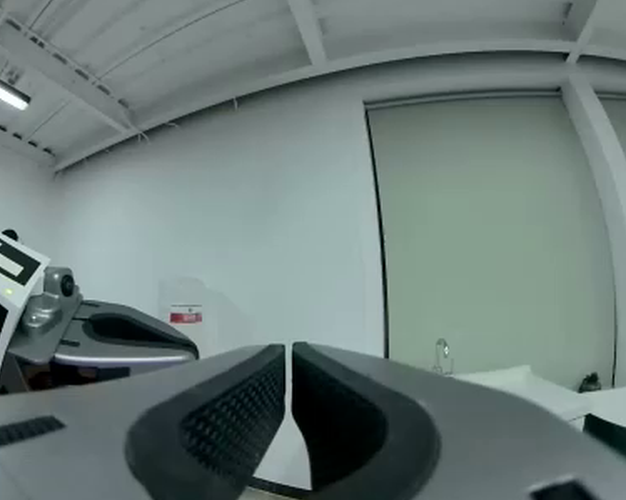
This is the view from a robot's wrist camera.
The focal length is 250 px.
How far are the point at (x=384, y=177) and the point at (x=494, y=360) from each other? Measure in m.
Best guess: 1.23 m.
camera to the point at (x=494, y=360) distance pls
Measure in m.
That's 1.21 m.
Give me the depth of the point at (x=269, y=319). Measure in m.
The camera is 1.39 m from the point at (x=269, y=319).
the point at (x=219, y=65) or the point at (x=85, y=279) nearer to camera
Should be the point at (x=219, y=65).
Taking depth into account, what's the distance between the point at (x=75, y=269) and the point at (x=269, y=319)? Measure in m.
Looks like 2.18 m.
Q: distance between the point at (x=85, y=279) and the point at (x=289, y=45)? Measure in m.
2.65 m or so.
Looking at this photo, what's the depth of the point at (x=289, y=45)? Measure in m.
The depth is 1.35 m.
